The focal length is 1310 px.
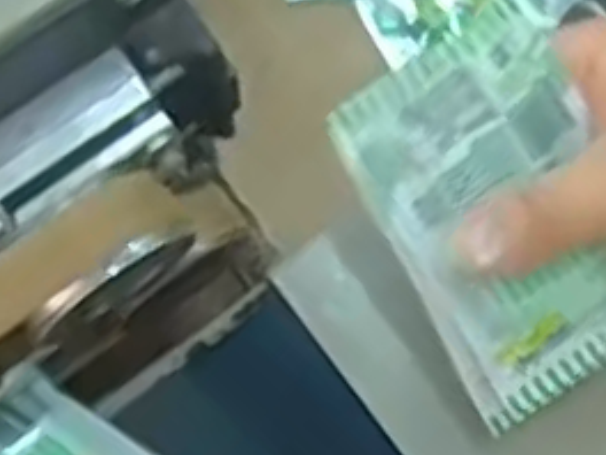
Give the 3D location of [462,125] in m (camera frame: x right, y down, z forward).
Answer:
(0.041, -0.026, 0.338)

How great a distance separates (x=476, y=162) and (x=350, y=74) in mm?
261

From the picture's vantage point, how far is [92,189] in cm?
32.4

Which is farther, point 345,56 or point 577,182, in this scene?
point 345,56

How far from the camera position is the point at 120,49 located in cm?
32.8

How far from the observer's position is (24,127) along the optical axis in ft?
1.068

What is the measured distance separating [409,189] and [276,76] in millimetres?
256

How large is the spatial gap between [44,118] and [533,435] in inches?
6.54

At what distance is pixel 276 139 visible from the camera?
58.9 centimetres

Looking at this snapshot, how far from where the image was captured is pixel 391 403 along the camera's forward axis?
1.261ft

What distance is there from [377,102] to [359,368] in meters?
0.089

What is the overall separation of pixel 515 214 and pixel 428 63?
0.146 feet

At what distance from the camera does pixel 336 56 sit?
59.5cm

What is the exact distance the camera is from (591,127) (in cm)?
34.4

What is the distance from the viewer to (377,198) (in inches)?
13.54

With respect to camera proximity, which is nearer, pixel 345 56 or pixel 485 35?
pixel 485 35

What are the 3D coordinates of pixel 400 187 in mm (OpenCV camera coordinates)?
(26, -11, 343)

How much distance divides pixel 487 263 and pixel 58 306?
106 mm

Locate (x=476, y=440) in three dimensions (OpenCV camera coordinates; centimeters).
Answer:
(5.1, 6.3, 38.1)

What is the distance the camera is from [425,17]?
0.598 m
